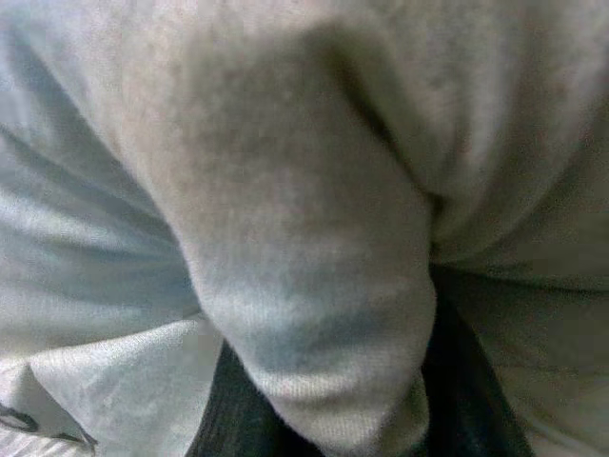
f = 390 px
<question>how far apart the surface at [89, 321] and the surface at [127, 361]
Measure in centimeters.</question>
<answer>1.4 cm</answer>
<question>How far do you reckon the surface at [581, 267] is from the surface at [83, 241]?
Options: 39.9 cm | 19.7 cm | 80.8 cm | 9.7 cm</question>
<answer>9.7 cm</answer>
<question>Which of the surface at [163, 368] and the surface at [581, 267] is the camera farther from?
Options: the surface at [163, 368] | the surface at [581, 267]</question>
<answer>the surface at [163, 368]</answer>
<question>What depth would a depth sensor at the camera report for the surface at [83, 241]?
Options: 8.3 cm | 4.7 cm | 25.1 cm | 14.4 cm</question>
<answer>8.3 cm</answer>
